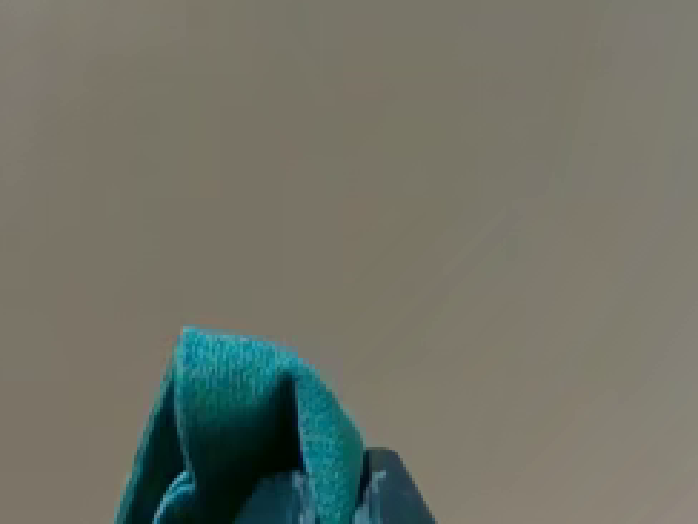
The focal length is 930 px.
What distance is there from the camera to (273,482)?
8.6 cm

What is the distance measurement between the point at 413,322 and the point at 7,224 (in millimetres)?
234

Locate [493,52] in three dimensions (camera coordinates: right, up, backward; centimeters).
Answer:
(8.0, 11.6, -50.6)

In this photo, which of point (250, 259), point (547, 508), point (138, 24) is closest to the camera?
point (138, 24)

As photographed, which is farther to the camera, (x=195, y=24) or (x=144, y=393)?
(x=144, y=393)

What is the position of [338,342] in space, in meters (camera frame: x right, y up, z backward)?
(-0.006, -0.045, -0.547)

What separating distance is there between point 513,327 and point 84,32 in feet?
0.97

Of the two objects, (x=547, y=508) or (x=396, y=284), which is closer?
(x=396, y=284)

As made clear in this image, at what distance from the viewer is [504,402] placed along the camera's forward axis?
575 mm

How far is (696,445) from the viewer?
1.988ft

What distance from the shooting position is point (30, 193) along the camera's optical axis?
49.4cm

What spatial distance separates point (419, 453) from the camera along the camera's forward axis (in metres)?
0.58

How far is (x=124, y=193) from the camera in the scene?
50.1 cm

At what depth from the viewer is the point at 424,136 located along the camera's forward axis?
1.691 ft

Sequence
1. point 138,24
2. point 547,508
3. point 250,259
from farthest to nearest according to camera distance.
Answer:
point 547,508, point 250,259, point 138,24

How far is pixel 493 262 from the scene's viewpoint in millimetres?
545

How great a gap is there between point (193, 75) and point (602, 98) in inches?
9.06

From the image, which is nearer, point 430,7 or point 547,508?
point 430,7

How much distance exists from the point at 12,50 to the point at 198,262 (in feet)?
0.49

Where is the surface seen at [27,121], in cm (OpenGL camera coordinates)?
(-16.9, 7.4, -48.1)

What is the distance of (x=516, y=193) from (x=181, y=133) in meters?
0.19

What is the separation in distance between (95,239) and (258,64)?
0.13 m

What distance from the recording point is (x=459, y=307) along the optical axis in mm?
551
